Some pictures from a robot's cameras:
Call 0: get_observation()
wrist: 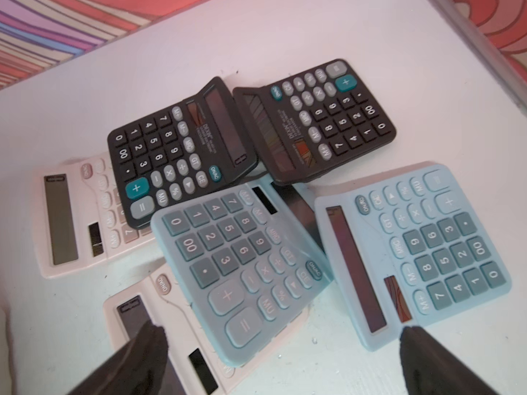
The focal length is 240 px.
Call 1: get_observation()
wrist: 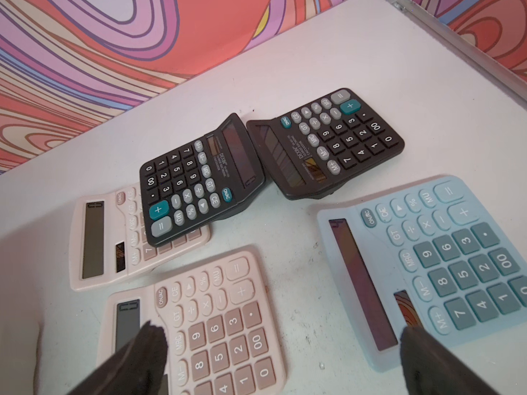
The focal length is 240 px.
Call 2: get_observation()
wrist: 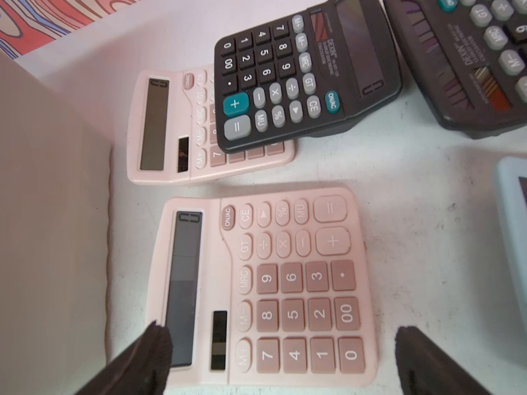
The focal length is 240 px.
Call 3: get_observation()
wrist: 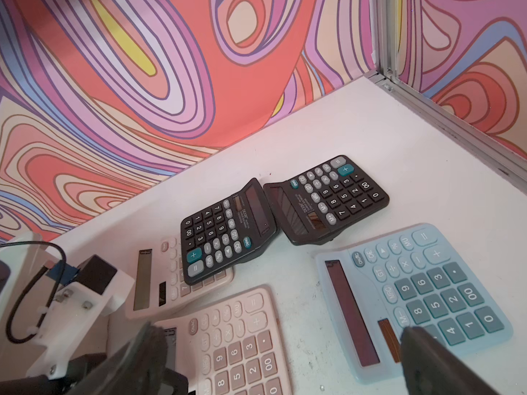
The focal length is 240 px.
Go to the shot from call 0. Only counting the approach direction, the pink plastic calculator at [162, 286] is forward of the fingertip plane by 110 millimetres.
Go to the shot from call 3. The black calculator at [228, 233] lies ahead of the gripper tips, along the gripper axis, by 246 millimetres.
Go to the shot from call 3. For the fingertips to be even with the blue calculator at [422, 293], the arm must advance 116 millimetres.
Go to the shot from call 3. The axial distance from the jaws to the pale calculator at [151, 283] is 211 millimetres.
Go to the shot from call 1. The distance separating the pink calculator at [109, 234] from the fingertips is 297 millimetres.
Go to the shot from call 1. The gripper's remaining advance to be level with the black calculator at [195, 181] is 209 millimetres.
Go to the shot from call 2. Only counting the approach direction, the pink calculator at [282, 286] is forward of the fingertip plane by 67 millimetres.
